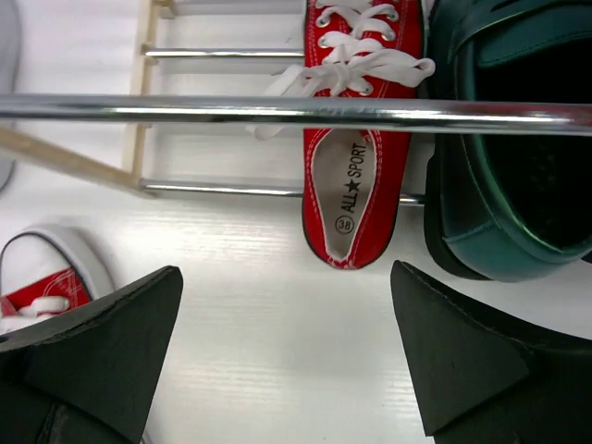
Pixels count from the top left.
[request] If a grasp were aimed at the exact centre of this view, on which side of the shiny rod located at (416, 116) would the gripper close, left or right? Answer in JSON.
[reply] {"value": "left"}
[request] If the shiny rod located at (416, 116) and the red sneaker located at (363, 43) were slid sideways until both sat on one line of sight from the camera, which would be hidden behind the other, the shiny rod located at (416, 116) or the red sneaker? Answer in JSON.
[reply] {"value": "the red sneaker"}
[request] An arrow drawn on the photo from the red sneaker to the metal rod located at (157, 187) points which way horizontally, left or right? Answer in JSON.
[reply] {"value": "left"}
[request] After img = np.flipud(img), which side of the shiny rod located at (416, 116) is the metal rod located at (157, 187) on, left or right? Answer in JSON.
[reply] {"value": "left"}
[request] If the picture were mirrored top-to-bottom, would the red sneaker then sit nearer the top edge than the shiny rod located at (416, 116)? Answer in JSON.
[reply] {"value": "no"}
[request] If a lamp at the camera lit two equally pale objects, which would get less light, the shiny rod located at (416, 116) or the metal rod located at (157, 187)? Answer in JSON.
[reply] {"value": "the metal rod"}
